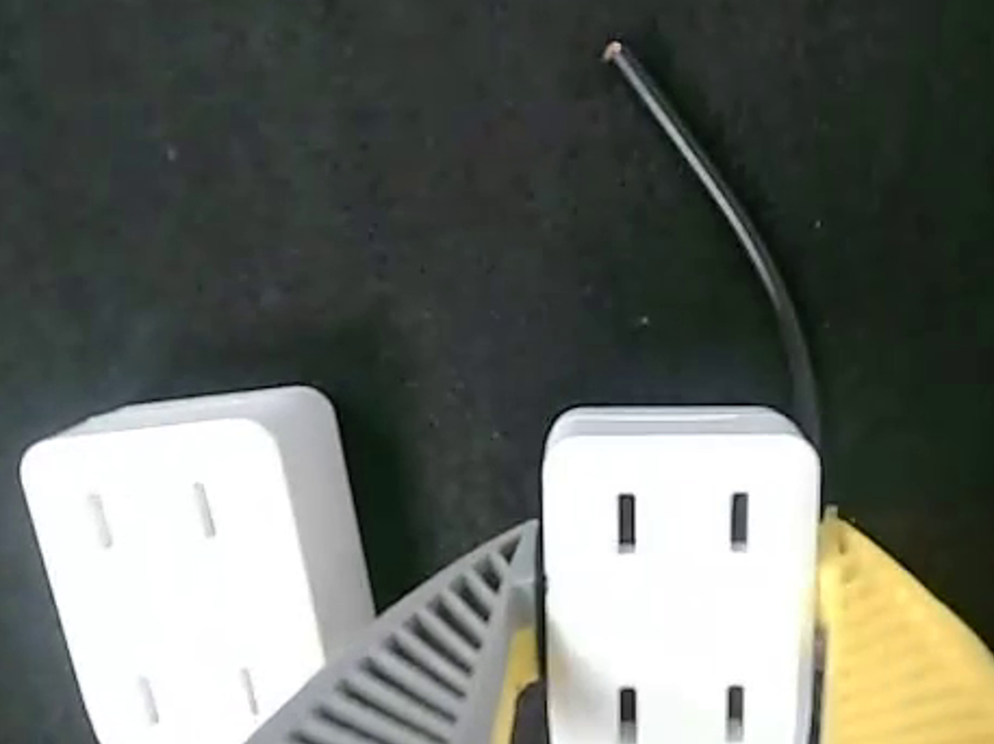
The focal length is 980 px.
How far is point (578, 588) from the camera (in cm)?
11.2
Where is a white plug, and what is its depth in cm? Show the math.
Location: (682, 621)
Opposite edges: (548, 644), (810, 644)
Size in pixels = 810 − 548 = 262 px
Physical size ≈ 3.0 cm
Depth = focal length × physical size ÷ size in pixels = 980 × 3.0 ÷ 262 = 11.2 cm
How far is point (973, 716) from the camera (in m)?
0.09
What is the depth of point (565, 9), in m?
0.11
